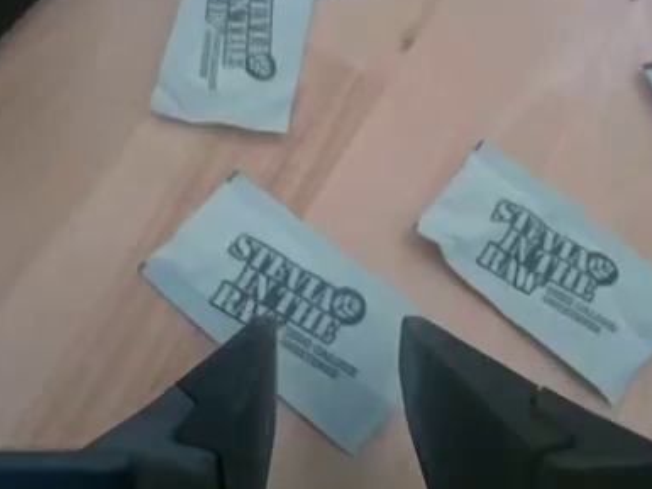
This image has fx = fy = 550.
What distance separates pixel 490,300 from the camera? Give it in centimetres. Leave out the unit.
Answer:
12.9
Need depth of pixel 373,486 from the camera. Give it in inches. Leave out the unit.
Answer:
4.4
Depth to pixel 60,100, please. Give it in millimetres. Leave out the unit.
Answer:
132
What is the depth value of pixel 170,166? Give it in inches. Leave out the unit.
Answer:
5.1
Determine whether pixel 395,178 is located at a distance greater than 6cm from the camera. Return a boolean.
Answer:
true
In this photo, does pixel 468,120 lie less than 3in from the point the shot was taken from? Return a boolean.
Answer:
false
